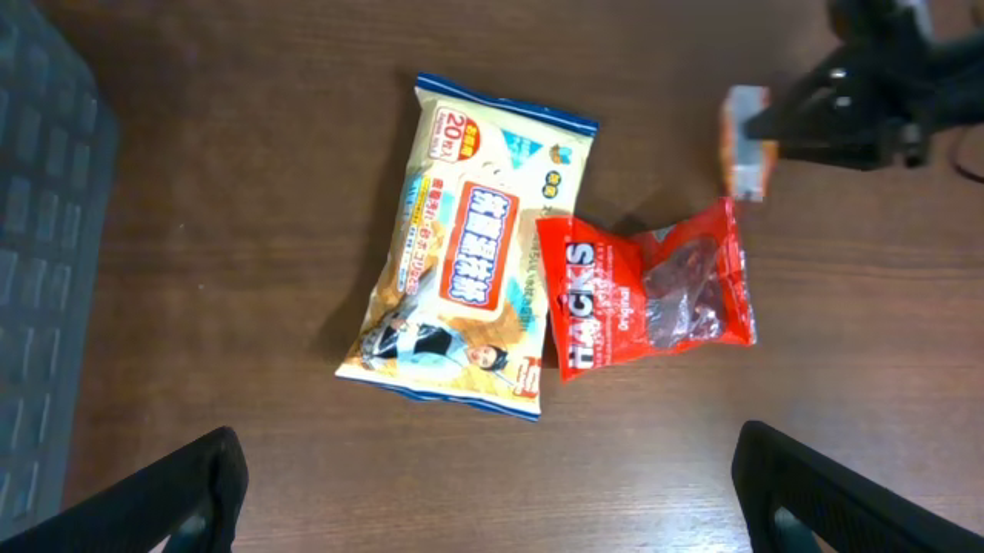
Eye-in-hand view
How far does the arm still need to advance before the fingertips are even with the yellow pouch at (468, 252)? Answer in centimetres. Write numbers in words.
twenty-four centimetres
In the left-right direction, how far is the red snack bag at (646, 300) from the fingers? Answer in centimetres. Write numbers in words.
right: eleven centimetres
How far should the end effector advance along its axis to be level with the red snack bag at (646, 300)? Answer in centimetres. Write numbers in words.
twenty-three centimetres
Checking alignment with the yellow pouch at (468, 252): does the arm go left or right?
left
